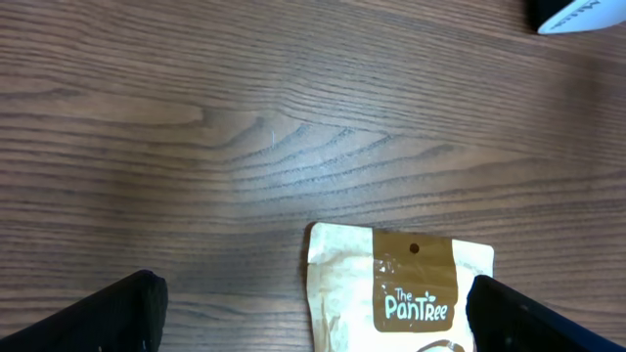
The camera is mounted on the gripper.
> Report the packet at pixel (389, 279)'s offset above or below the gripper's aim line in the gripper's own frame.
8.3 cm down
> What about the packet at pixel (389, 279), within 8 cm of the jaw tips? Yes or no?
no
